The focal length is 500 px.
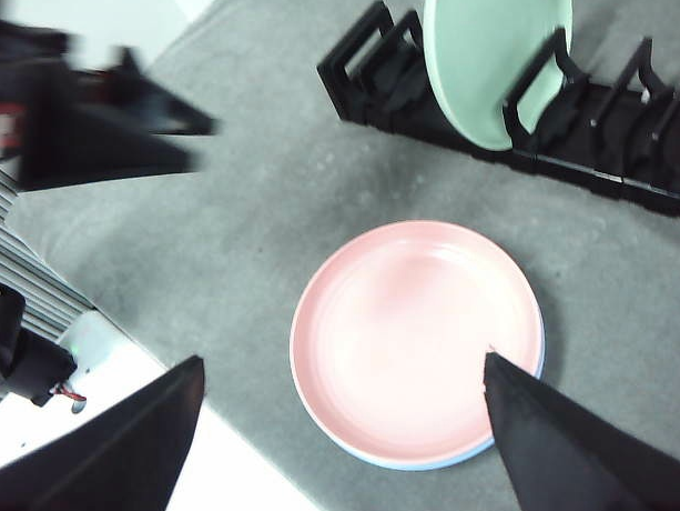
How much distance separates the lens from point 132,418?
0.091m

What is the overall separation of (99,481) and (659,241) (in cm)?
43.2

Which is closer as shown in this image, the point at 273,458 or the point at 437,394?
the point at 437,394

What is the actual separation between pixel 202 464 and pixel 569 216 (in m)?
0.387

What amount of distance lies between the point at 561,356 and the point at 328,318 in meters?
0.193

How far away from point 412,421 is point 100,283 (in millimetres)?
426

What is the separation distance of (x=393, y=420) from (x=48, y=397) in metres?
0.380

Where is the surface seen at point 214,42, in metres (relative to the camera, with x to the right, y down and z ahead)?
(-0.209, -0.356, 0.838)

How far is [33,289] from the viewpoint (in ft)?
5.140

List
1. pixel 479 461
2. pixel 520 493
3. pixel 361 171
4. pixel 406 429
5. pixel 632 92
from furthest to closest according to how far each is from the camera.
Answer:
pixel 361 171 > pixel 632 92 > pixel 406 429 > pixel 479 461 > pixel 520 493

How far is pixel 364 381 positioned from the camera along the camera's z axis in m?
0.418

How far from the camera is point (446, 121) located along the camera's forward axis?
0.534 m

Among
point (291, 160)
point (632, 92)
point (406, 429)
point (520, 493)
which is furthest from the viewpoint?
point (291, 160)

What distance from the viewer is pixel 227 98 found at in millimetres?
735

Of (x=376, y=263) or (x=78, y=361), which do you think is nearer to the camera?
(x=376, y=263)

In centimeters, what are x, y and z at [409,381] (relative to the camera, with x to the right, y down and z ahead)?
(5.6, 10.2, 40.4)

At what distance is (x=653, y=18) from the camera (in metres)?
0.519

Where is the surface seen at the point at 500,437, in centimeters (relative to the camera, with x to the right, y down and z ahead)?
(3.5, 4.0, 11.1)

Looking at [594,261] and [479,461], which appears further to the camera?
[594,261]

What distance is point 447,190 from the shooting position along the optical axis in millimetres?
500

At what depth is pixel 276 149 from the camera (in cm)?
63.2

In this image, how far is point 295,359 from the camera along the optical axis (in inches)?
16.64

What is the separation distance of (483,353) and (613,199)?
0.178m
